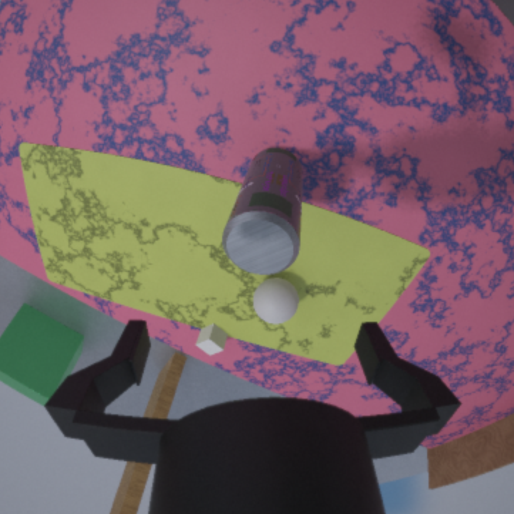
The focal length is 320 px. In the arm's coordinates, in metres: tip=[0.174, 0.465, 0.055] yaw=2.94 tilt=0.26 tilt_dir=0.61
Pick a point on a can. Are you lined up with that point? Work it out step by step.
Can: at (266, 214)
Going straight down, the gripper lands at: (274, 231)
Gap right in the image ≈ -0.006 m
Gap up in the image ≈ 0.010 m
Image right, in the arm's axes = (cos(yaw), sin(yaw)) = (cos(2.94), sin(2.94)) = (-0.980, 0.200)
Image up, in the arm's axes = (-sin(yaw), cos(yaw)) = (-0.200, -0.980)
Move = gap right × image right + gap up × image up = -0.006 × (-0.980, 0.200) + 0.010 × (-0.200, -0.980) = (0.004, -0.011) m
Goal = tip + move = (0.174, 0.465) + (0.004, -0.011) = (0.178, 0.454) m
Distance to move = √(0.004² + (-0.011)²) = 0.012 m
Lined up (within 0.02 m)? 0.012 < 0.02, so yes
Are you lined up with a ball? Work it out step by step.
Ball: at (275, 301)
Going straight down, the gripper lands at: (274, 231)
Gap right in the image ≈ 0.008 m
Gap up in the image ≈ -0.152 m
Image right, in the arm's axes = (cos(yaw), sin(yaw)) = (cos(2.94), sin(2.94)) = (-0.980, 0.200)
Image up, in the arm's axes = (-sin(yaw), cos(yaw)) = (-0.200, -0.980)
Move = gap right × image right + gap up × image up = 0.008 × (-0.980, 0.200) + (-0.152) × (-0.200, -0.980) = (0.023, 0.151) m
Goal = tip + move = (0.174, 0.465) + (0.023, 0.151) = (0.197, 0.616) m
Distance to move = √(0.023² + 0.151²) = 0.153 m
Lined up (within 0.02 m)? 0.153 ≥ 0.02, so no
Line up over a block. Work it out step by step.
Block: at (211, 339)
Going straight down, the gripper lands at: (274, 231)
Gap right in the image ≈ -0.078 m
Gap up in the image ≈ -0.274 m
Image right, in the arm's axes = (cos(yaw), sin(yaw)) = (cos(2.94), sin(2.94)) = (-0.980, 0.200)
Image up, in the arm's axes = (-sin(yaw), cos(yaw)) = (-0.200, -0.980)
Move = gap right × image right + gap up × image up = -0.078 × (-0.980, 0.200) + (-0.274) × (-0.200, -0.980) = (0.131, 0.253) m
Goal = tip + move = (0.174, 0.465) + (0.131, 0.253) = (0.305, 0.718) m
Distance to move = √(0.131² + 0.253²) = 0.285 m
Lined up already (within 0.02 m)? 0.285 ≥ 0.02, so no
